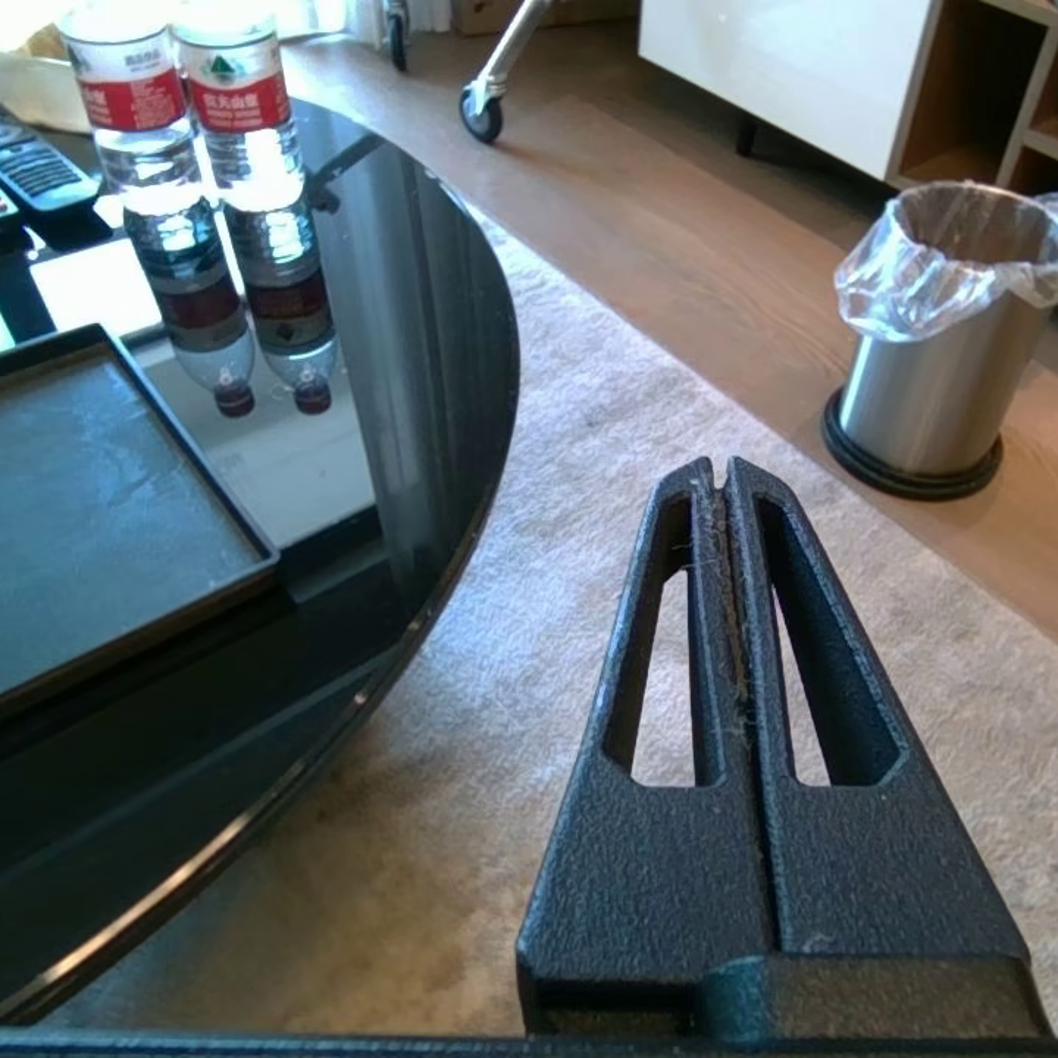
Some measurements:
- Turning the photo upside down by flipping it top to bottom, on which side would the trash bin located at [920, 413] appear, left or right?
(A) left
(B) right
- B
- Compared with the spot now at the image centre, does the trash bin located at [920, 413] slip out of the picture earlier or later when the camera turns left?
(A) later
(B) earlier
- B
